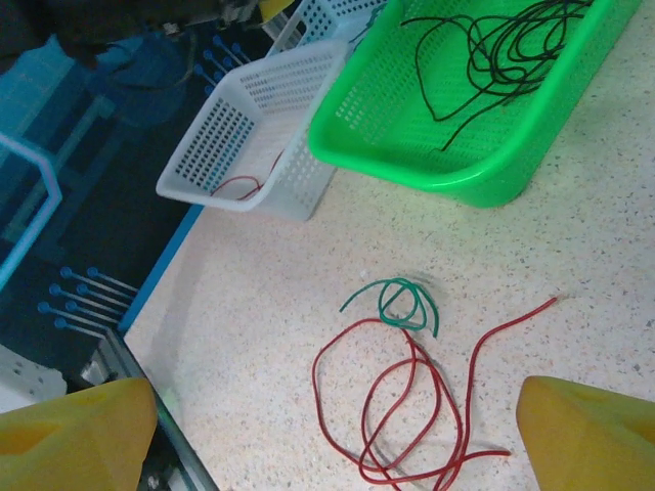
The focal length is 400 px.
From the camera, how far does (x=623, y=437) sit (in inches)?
2.50

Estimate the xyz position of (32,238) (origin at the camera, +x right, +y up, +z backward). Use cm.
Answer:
(-51.4, 1.9, -68.7)

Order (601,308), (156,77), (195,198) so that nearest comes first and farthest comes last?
(601,308), (195,198), (156,77)

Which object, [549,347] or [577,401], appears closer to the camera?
[577,401]

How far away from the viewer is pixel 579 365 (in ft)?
0.92

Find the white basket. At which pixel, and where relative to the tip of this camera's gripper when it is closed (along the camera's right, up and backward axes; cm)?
(206, 152), offset (-22.7, 21.2, -64.1)

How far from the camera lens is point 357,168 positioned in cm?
38.2

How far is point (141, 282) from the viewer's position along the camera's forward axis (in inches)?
32.44

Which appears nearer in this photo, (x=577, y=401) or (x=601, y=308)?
(x=577, y=401)

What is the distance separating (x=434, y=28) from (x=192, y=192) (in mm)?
475

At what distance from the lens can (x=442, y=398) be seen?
32.8cm

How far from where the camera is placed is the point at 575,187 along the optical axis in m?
0.34

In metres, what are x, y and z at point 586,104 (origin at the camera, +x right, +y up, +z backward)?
(0.240, 0.135, -0.368)

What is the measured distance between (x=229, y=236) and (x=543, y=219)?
47.8 centimetres

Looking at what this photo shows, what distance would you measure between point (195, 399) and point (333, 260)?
263 mm

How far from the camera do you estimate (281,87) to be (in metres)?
0.67

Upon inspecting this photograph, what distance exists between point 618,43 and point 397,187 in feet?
0.82

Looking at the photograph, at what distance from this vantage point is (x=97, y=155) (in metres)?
0.72

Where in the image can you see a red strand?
(242, 184)
